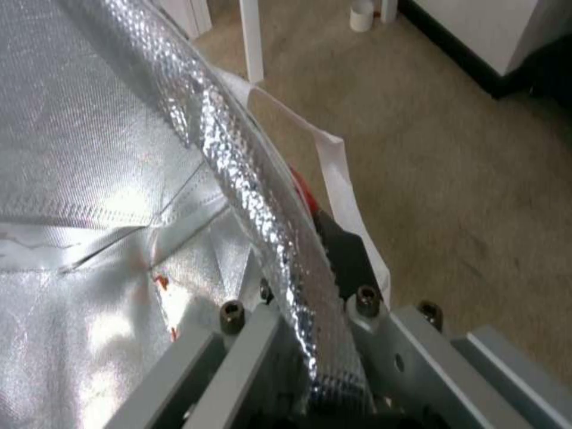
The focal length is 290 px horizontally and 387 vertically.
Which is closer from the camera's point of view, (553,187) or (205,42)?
(553,187)

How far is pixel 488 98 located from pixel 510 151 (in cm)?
16.1

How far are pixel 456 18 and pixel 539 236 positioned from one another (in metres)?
0.546

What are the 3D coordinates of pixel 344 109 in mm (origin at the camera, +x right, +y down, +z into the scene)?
(179, -244, 881)

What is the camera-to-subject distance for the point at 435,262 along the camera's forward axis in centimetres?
64.2

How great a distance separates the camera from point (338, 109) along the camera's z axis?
0.883m

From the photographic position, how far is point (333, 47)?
1.019 m

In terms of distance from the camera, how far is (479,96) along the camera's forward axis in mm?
852

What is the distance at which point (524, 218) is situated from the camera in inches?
26.35

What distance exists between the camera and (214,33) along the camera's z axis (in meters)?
1.127

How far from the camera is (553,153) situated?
742mm

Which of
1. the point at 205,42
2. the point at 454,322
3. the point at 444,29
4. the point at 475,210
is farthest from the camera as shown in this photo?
the point at 205,42

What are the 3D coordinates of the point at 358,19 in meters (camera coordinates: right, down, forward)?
(0.260, -0.529, 1.029)

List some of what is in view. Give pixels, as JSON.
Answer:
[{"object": "white strap handle", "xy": [339, 173]}]

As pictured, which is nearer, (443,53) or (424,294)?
(424,294)

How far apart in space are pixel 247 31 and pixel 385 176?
51.9 centimetres

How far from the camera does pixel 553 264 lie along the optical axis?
2.029 feet

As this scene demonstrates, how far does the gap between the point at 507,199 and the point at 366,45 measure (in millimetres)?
583
